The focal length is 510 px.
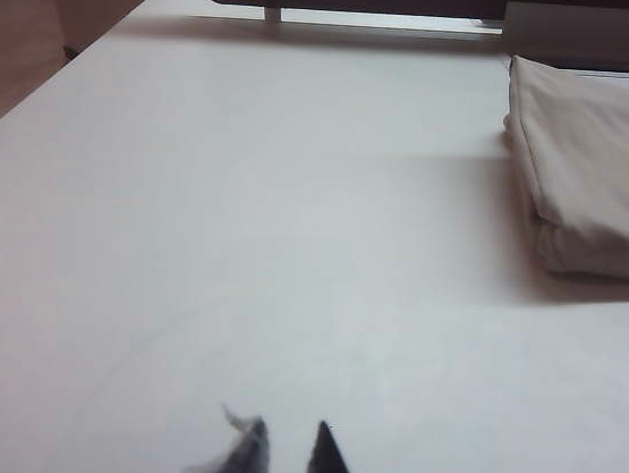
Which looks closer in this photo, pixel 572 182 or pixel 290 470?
pixel 290 470

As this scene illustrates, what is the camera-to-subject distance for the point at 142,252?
327 millimetres

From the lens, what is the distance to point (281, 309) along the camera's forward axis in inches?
11.39

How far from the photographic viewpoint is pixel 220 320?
0.28 m

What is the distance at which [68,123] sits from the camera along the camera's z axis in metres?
0.47

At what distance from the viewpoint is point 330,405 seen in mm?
240

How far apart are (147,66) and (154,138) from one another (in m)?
0.18

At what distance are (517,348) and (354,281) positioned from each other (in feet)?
0.32

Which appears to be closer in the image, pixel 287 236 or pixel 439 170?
pixel 287 236

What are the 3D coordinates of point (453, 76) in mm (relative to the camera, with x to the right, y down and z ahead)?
(159, -183, 582)

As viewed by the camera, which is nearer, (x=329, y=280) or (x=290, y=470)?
(x=290, y=470)

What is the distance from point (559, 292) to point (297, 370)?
16.4cm

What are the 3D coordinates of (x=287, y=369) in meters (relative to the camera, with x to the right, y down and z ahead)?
(-0.013, 0.066, 0.256)

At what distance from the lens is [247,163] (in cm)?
41.6

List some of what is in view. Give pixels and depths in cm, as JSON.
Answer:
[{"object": "T-shirt", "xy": [601, 175], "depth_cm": 33.3}]

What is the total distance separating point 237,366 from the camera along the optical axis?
10.14 inches

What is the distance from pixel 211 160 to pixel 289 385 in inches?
8.98

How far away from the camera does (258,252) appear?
1.079 feet
